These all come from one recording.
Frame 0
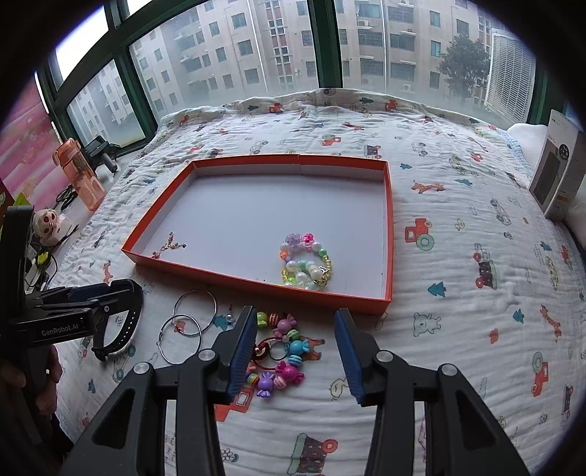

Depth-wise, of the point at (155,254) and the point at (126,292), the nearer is the point at (126,292).
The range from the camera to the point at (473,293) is 16.4 cm.
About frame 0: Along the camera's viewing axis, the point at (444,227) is 21.6 cm out.
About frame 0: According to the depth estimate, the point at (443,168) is 28.1 cm from the camera.
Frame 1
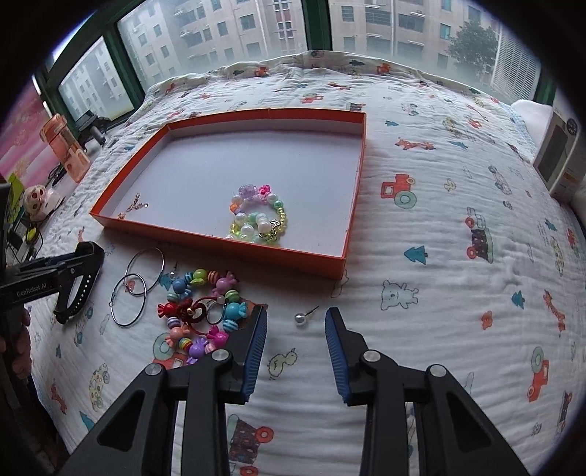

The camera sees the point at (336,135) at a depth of 23.5 cm.
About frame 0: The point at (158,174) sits 40.2 cm from the camera.
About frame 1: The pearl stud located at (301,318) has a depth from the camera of 13.4 cm.
